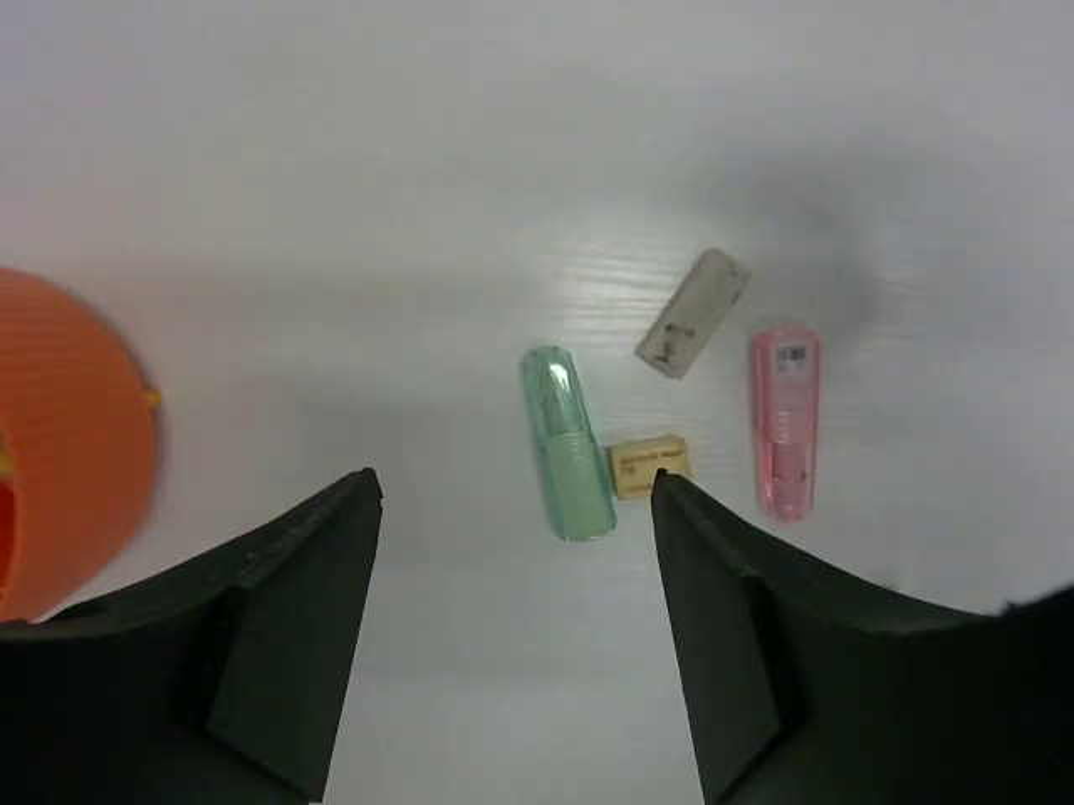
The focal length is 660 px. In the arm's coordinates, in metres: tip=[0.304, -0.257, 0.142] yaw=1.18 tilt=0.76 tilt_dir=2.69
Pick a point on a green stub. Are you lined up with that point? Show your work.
Green stub: at (566, 445)
Spot straight below the gripper: (507, 412)
Gap right in the image ≈ 0.025 m
Gap up in the image ≈ -0.013 m
Image right, in the arm's axes = (cos(yaw), sin(yaw)) = (cos(1.18), sin(1.18)) = (0.381, 0.925)
Image up, in the arm's axes = (-sin(yaw), cos(yaw)) = (-0.925, 0.381)
Move = gap right × image right + gap up × image up = 0.025 × (0.381, 0.925) + (-0.013) × (-0.925, 0.381) = (0.022, 0.018) m
Target = tip + move = (0.304, -0.257) + (0.022, 0.018) = (0.326, -0.239) m
Distance to move = √(0.022² + 0.018²) = 0.028 m
Lined up (within 0.02 m)? 0.028 ≥ 0.02, so no
